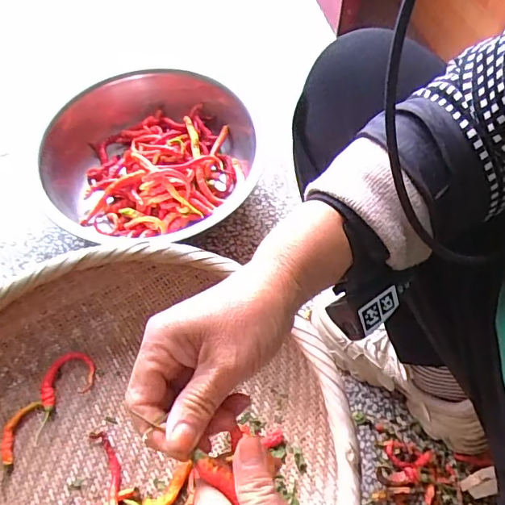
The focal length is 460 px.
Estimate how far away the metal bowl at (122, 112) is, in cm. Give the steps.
Edges: (37, 155), (255, 155)
Actual size ≈ 37.5 cm
Size in the image = 255 - 37 = 218 px
Depth = focal length × actual size / size in the image = 460 × 37.5 / 218 = 79.1 cm
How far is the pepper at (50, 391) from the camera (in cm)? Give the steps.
Edges: (35, 438), (95, 378)
Actual size ≈ 11.6 cm
Size in the image = √((95 - 35)² + (438 - 378)²) = 85 px
Depth = focal length × actual size / size in the image = 460 × 11.6 / 85 = 62.8 cm
